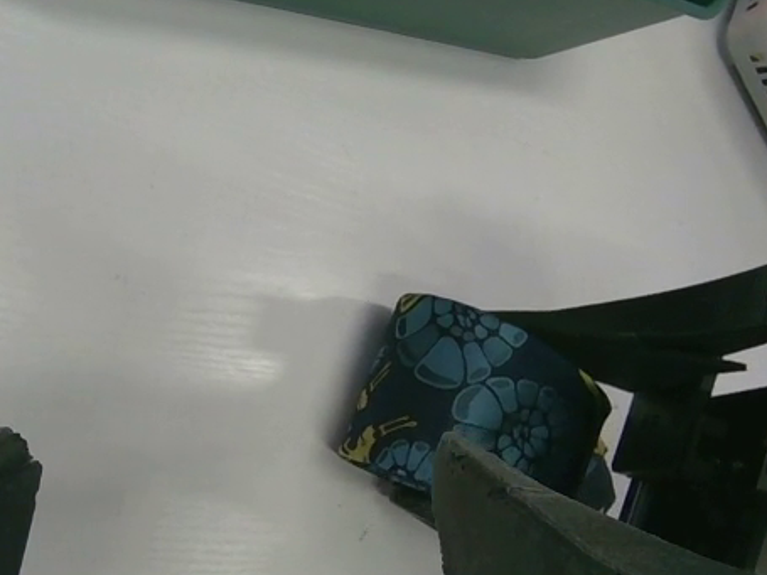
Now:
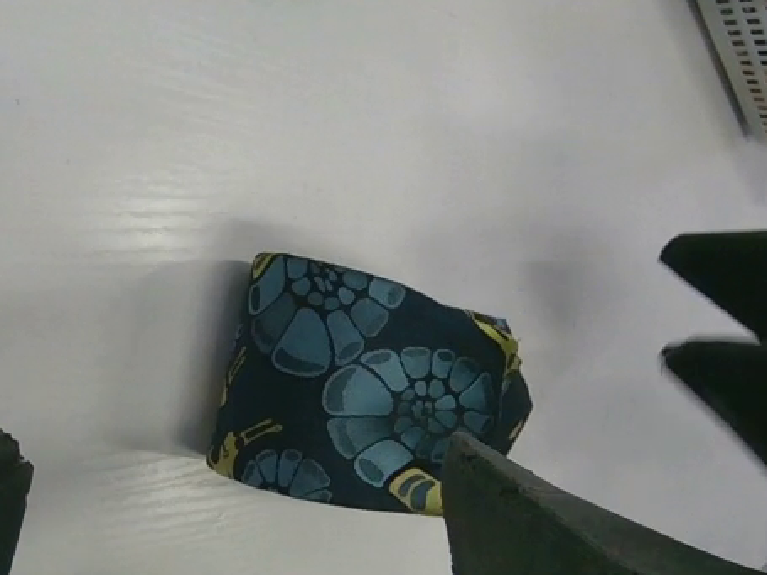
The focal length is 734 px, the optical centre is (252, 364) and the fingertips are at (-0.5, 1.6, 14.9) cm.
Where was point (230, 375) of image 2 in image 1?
[371, 384]
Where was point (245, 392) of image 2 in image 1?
[386, 395]
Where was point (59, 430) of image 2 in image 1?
[210, 421]
